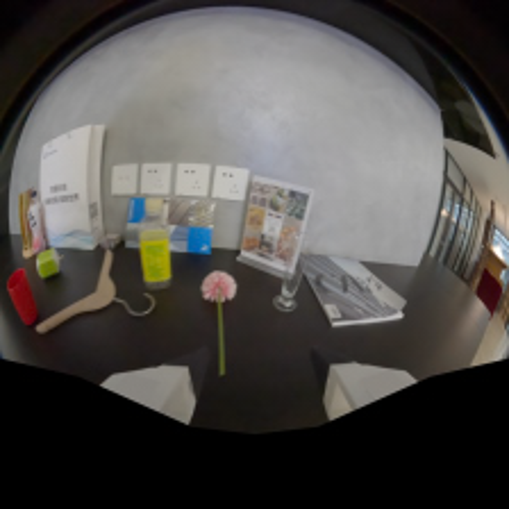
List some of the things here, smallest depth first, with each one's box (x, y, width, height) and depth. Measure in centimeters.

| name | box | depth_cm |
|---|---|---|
| wooden clothes hanger | [36, 250, 119, 84] | 29.3 |
| yellow bottle | [139, 198, 34, 93] | 31.6 |
| pink flower | [202, 270, 34, 32] | 35.6 |
| small glass cup | [273, 254, 34, 57] | 37.7 |
| white wall socket | [111, 164, 28, 31] | 42.3 |
| magazine | [304, 254, 103, 73] | 43.1 |
| white wall socket | [141, 164, 32, 31] | 44.3 |
| magazine | [239, 175, 75, 102] | 44.7 |
| white wall socket | [175, 164, 36, 34] | 46.1 |
| white wall socket | [211, 166, 39, 34] | 48.1 |
| magazine | [125, 198, 91, 56] | 49.7 |

